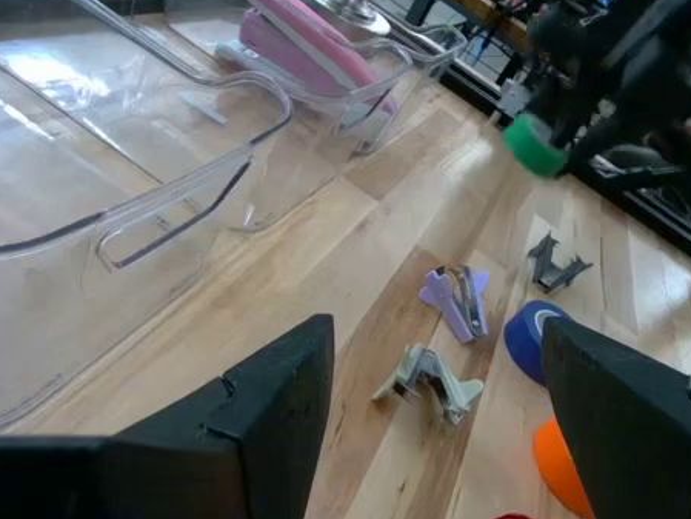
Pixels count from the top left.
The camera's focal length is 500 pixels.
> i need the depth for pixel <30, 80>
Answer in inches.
About 13.2 inches.
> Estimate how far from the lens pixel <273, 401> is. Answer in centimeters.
About 6.9 centimeters.
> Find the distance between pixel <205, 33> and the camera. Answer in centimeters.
About 49.0 centimeters.
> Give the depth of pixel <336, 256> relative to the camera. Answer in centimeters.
About 34.1 centimeters.
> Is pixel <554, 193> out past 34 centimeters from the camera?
Yes.
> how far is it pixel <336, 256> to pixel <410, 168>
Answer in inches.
About 7.0 inches.
